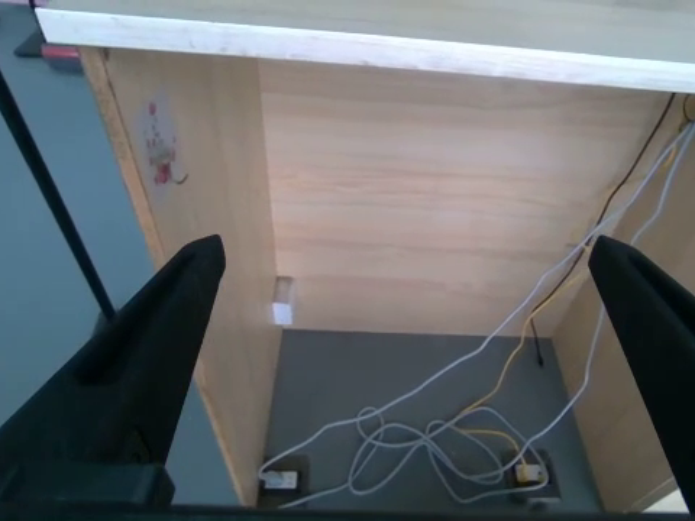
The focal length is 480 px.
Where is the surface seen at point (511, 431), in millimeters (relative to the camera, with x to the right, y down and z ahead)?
(113, 119, 320)

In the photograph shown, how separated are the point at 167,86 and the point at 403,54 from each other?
0.065 meters

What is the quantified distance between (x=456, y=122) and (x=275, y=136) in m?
0.093

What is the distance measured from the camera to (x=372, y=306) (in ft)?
1.137

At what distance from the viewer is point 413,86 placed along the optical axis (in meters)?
0.227

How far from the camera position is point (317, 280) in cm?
32.8

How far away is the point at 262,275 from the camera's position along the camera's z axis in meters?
0.269

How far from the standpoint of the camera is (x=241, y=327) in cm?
21.8

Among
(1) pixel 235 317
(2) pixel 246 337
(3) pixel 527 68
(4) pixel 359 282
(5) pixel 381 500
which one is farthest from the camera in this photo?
(4) pixel 359 282

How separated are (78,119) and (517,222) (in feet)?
3.194

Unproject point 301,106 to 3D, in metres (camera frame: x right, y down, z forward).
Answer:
(-0.022, -0.075, 0.236)

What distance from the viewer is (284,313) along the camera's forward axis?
0.321 metres

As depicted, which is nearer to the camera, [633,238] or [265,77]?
[265,77]

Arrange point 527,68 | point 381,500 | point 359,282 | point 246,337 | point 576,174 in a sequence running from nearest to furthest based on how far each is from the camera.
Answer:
point 527,68, point 246,337, point 576,174, point 381,500, point 359,282

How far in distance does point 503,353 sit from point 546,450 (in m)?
0.074

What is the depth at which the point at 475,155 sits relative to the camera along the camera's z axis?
253 millimetres

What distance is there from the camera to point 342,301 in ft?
1.127

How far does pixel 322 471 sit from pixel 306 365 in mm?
75

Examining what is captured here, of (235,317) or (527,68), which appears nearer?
(527,68)

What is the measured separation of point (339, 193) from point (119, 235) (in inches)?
14.18

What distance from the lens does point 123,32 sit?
0.257 ft

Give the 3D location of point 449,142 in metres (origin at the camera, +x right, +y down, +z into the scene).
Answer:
(0.054, -0.062, 0.248)
